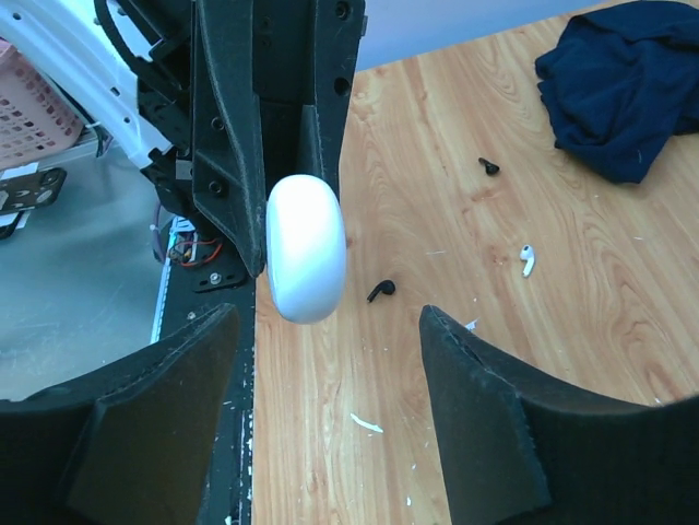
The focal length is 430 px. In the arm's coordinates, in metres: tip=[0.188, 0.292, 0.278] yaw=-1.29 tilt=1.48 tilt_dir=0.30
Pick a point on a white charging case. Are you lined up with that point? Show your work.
White charging case: pixel (307, 248)
Spot straight below the gripper: (327, 315)
Offset right in the image ≈ 0.003 m
Offset up in the image ≈ 0.002 m
Image right, in the arm's axes = (cos(yaw), sin(yaw)) = (cos(-1.29), sin(-1.29)) = (0.277, -0.961)
Image up, in the arm's axes = (-sin(yaw), cos(yaw)) = (0.961, 0.277)
Move = offset right · image right + offset up · image up = 0.003 · (0.277, -0.961) + 0.002 · (0.961, 0.277) = (0.003, -0.002) m
Target = tip + move = (0.188, 0.292) + (0.003, -0.002) = (0.191, 0.290) m
Length of the move = √(0.003² + (-0.002)²) = 0.004 m
Lined up (within 0.02 m)? 0.004 < 0.02, so yes
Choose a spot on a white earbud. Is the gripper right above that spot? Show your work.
White earbud: pixel (528, 256)
Spot straight below the gripper: (327, 315)
Offset right in the image ≈ 0.144 m
Offset up in the image ≈ 0.183 m
Image right, in the arm's axes = (cos(yaw), sin(yaw)) = (cos(-1.29), sin(-1.29)) = (0.277, -0.961)
Image up, in the arm's axes = (-sin(yaw), cos(yaw)) = (0.961, 0.277)
Move = offset right · image right + offset up · image up = 0.144 · (0.277, -0.961) + 0.183 · (0.961, 0.277) = (0.216, -0.088) m
Target = tip + move = (0.188, 0.292) + (0.216, -0.088) = (0.404, 0.204) m
Length of the move = √(0.216² + (-0.088)²) = 0.233 m
Lined up (within 0.02 m)? 0.233 ≥ 0.02, so no
